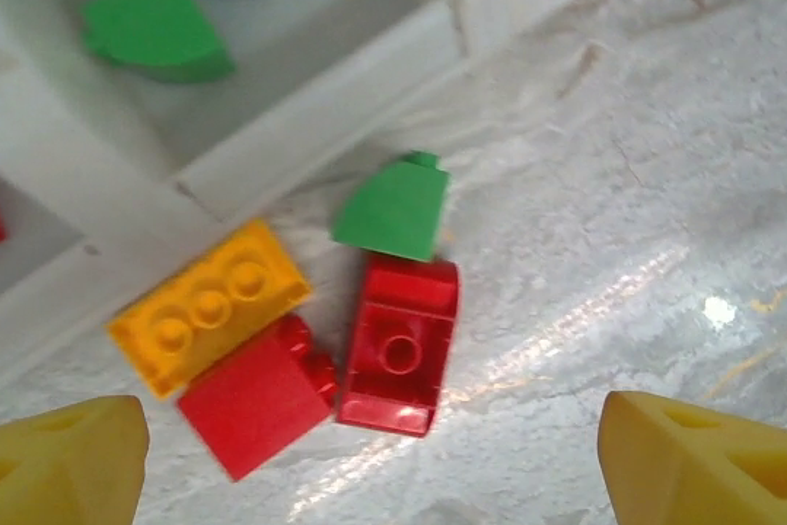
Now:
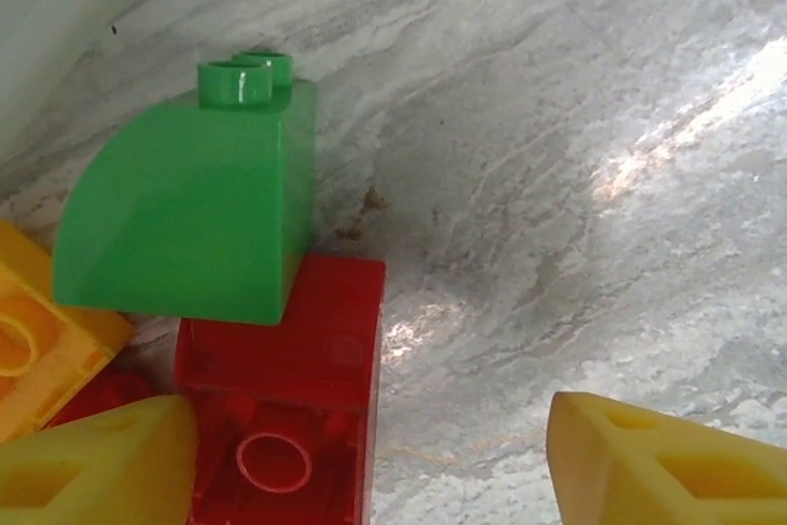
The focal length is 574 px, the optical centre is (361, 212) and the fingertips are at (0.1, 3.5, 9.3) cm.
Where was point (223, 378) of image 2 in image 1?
[388, 298]
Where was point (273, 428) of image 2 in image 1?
[404, 333]
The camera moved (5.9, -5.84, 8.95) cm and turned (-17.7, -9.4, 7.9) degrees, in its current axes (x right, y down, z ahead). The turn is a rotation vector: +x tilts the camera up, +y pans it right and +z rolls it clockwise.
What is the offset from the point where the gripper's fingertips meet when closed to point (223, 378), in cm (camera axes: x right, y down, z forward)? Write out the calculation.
Match in image 1: (388, 298)
Lens distortion: small
Corrected for the turn = (388, 298) rotated by (17.7, 9.4, -7.9) degrees = (484, 108)
Shift in y = 108 - 378 = -270 px
Pixels from centre = 108 - 212 = -104 px
Depth = (focal length * move down - pixels from centre * move ahead) / shift = (574 * (-5.84) - (-104) * 8.95) / (-270) = (-3352.16 - (-930.8)) / (-270) = -2421.36 / (-270) = 9.0 cm
Right of the camera = (x - centre x) * depth / focal length = (223 - 361) * 9.0 / 574 = -2.2 cm
Down from the camera = (y - centre y) * depth / focal length = (378 - 212) * 9.0 / 574 = 2.6 cm
Offset = (right, down, depth) - fingertips = (-2.2, 2.6, 9.0) - (0.1, 3.5, 9.3) = (-2.3, -0.9, -0.3) cm
Between the fingers? maybe
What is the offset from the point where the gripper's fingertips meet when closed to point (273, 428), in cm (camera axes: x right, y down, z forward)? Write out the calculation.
Match in image 1: (404, 333)
Lens distortion: small
Corrected for the turn = (404, 333) rotated by (17.7, 9.4, -7.9) degrees = (504, 141)
Shift in y = 141 - 428 = -287 px
Pixels from centre = 141 - 212 = -71 px
Depth = (focal length * move down - pixels from centre * move ahead) / shift = (574 * (-5.84) - (-71) * 8.95) / (-287) = (-3352.16 - (-635.45)) / (-287) = -2716.71 / (-287) = 9.5 cm
Right of the camera = (x - centre x) * depth / focal length = (273 - 361) * 9.5 / 574 = -1.5 cm
Down from the camera = (y - centre y) * depth / focal length = (428 - 212) * 9.5 / 574 = 3.6 cm
Offset = (right, down, depth) - fingertips = (-1.5, 3.6, 9.5) - (0.1, 3.5, 9.3) = (-1.6, 0.1, 0.2) cm
Between the fingers? yes
